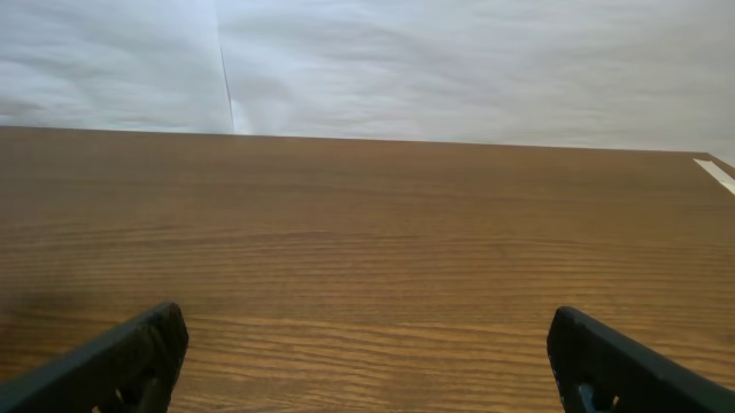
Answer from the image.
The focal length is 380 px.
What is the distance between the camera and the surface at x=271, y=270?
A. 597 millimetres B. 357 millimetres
B. 357 millimetres
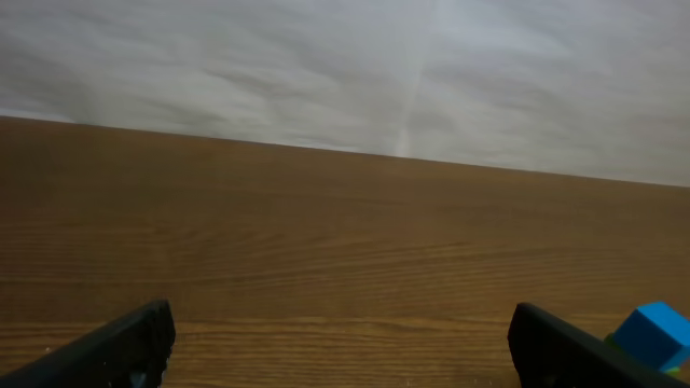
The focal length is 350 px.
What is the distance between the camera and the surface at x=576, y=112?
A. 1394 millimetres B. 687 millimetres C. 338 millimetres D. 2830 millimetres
B. 687 millimetres
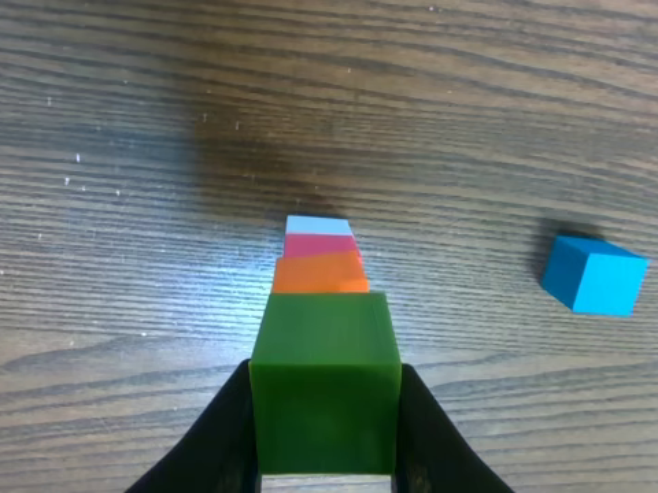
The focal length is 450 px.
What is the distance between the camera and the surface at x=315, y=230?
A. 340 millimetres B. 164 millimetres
B. 164 millimetres
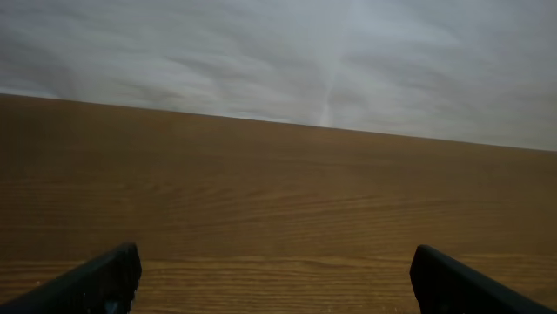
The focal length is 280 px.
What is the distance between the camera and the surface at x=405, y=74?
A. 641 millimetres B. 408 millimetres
A. 641 millimetres
